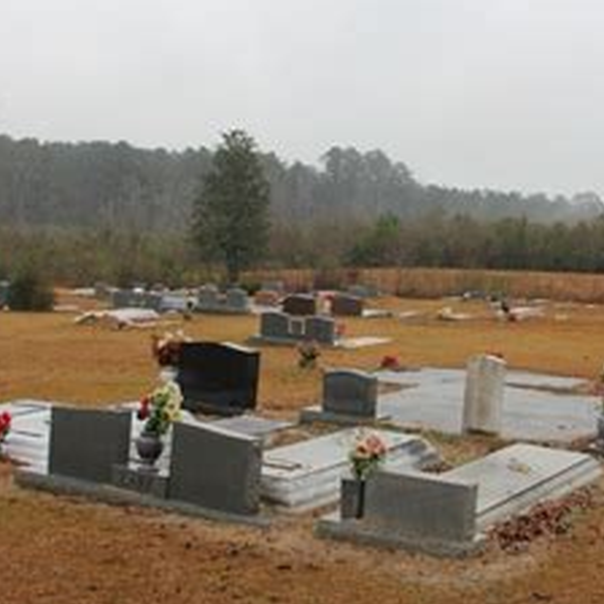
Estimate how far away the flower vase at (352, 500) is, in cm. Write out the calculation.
Opposite edges: (352, 477), (351, 519)
Physical size ≈ 33.0 cm
Apparent size = sqrt((352 - 351)^2 + (519 - 477)^2) = 42 px
Focal length ≈ 1050 px
Depth = focal length * physical size / apparent size = 1050 * 33.0 / 42 = 825.0 cm
